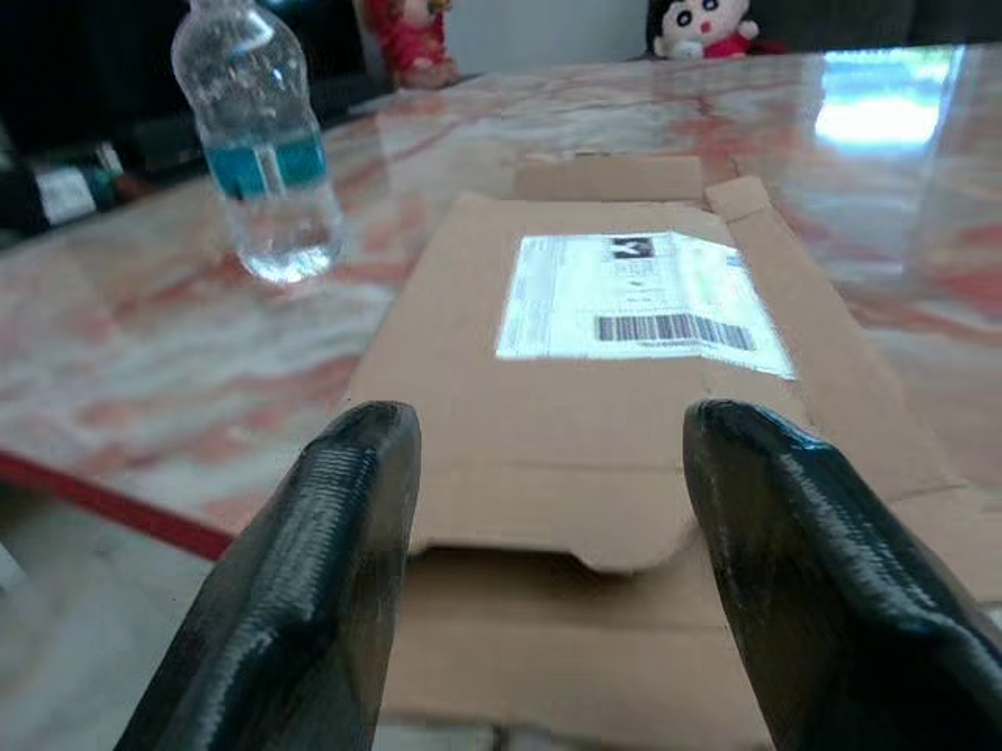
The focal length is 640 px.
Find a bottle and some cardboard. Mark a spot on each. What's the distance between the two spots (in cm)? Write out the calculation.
Bottle: pixel (257, 150), depth ≈ 27.8 cm
Cardboard: pixel (627, 406), depth ≈ 16.8 cm
Offset in the image plane ≈ 17.7 cm
Depth offset = 27.8 − 16.8 = 11.0 cm
Straight-line distance = √(offset in the image plane² + depth offset²) = √(17.7² + 11.0²) = 20.8 cm
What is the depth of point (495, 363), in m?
0.191
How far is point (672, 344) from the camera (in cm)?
19.1
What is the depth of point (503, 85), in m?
0.732
